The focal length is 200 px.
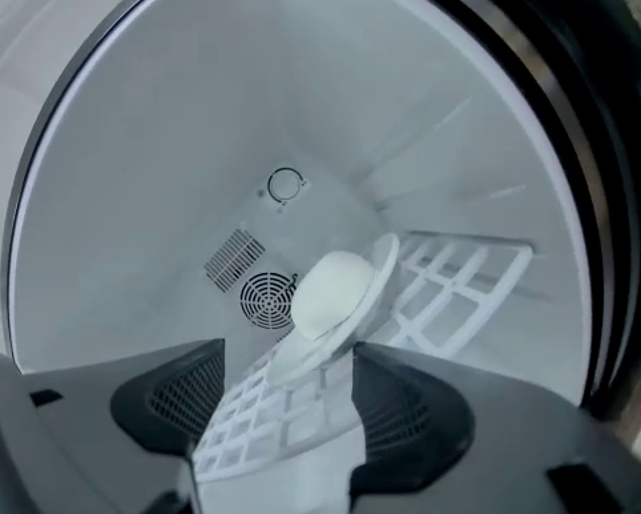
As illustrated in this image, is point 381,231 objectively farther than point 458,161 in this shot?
Yes

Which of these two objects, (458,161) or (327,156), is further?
(327,156)

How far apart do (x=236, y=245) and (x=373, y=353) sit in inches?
8.57

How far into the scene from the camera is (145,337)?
216mm

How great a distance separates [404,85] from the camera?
7.0 cm

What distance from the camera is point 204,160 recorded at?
0.136 meters

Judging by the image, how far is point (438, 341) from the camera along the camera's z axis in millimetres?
93

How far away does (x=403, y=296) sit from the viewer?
0.141m

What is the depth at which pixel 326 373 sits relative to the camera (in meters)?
0.134

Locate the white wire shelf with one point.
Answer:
[451, 284]

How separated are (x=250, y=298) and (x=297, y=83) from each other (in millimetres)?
243

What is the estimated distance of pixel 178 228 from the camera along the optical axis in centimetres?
18.2

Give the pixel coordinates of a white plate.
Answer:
(369, 308)

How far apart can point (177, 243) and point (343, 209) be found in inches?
8.22

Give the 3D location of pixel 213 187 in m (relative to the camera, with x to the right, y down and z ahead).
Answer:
(-0.108, -0.072, 0.180)

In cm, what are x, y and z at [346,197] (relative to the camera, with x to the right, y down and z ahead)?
(3.3, -7.3, 24.2)

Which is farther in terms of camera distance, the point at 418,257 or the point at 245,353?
the point at 245,353

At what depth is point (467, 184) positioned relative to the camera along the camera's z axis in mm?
92

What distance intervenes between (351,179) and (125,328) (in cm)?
35.3
